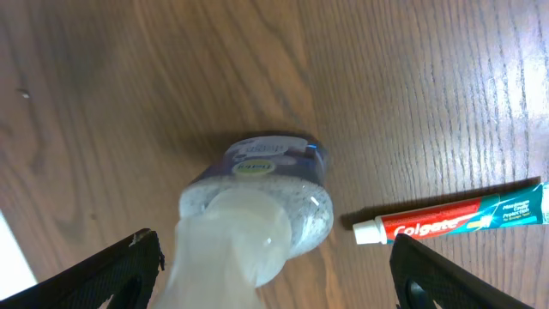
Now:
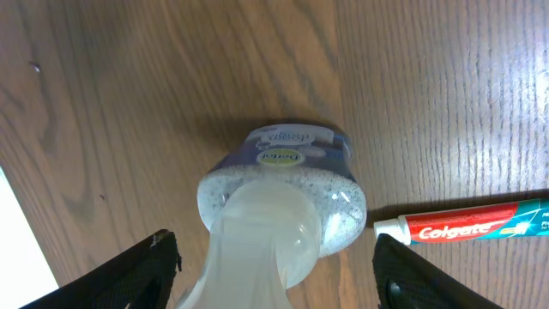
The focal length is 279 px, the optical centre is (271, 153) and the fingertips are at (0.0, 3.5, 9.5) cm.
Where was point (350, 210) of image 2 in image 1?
[317, 212]
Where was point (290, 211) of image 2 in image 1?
[261, 216]
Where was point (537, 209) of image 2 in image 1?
[498, 203]
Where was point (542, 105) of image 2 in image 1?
[492, 107]
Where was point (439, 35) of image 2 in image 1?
[396, 49]
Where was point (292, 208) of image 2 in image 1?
[262, 213]
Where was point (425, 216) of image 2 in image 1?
[399, 216]
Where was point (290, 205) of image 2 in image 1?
[261, 210]
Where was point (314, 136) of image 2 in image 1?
[287, 146]
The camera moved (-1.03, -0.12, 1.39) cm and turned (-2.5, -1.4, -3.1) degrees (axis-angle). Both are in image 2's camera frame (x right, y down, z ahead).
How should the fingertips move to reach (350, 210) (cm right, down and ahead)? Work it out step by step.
In image 1: (317, 212)
Lens distortion: small
Corrected for the turn = (317, 212) rotated by (2.5, 1.4, 3.1) degrees = (321, 202)
Shift in x = 321 - 350 = -29 px
Pixels from centre = 321 - 271 = 50 px
Depth = (focal length * move right - pixels from centre * move ahead) / shift = (279 * (-1.03) - 50 * 1.39) / (-29) = (-287.37 - 69.5) / (-29) = -356.87 / (-29) = 12.3 cm
Right of the camera = (x - centre x) * depth / focal length = (350 - 271) * 12.3 / 279 = 3.5 cm
Down from the camera = (y - centre y) * depth / focal length = (210 - 153) * 12.3 / 279 = 2.5 cm
Offset = (right, down, depth) - fingertips = (3.5, 2.5, 12.3) - (0.0, 3.5, 9.5) = (3.5, -1.0, 2.8) cm
Would the fingertips close on that exact spot? no
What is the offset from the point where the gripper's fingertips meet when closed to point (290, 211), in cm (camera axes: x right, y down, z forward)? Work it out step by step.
In image 1: (261, 216)
Lens distortion: small
Corrected for the turn = (261, 216) rotated by (2.5, 1.4, 3.1) degrees = (265, 203)
Shift in x = 265 - 290 = -25 px
Pixels from centre = 265 - 271 = -6 px
Depth = (focal length * move right - pixels from centre * move ahead) / shift = (279 * (-1.03) - (-6) * 1.39) / (-25) = (-287.37 - (-8.34)) / (-25) = -279.03 / (-25) = 11.2 cm
Right of the camera = (x - centre x) * depth / focal length = (290 - 271) * 11.2 / 279 = 0.8 cm
Down from the camera = (y - centre y) * depth / focal length = (211 - 153) * 11.2 / 279 = 2.3 cm
Offset = (right, down, depth) - fingertips = (0.8, 2.3, 11.2) - (0.0, 3.5, 9.5) = (0.8, -1.2, 1.7) cm
Would the fingertips close on that exact spot? no
